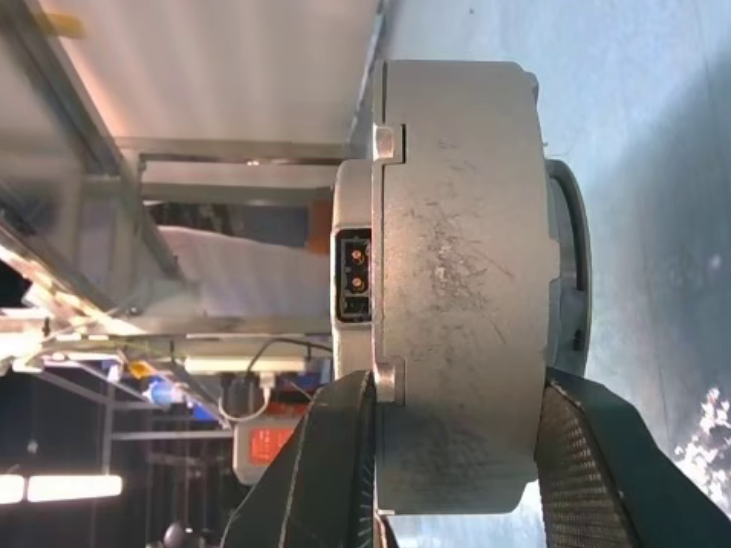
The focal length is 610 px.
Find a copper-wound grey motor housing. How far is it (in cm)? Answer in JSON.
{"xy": [462, 259], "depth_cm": 9.2}
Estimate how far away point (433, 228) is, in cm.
9.3
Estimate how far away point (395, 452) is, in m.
0.096
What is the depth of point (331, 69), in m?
0.855
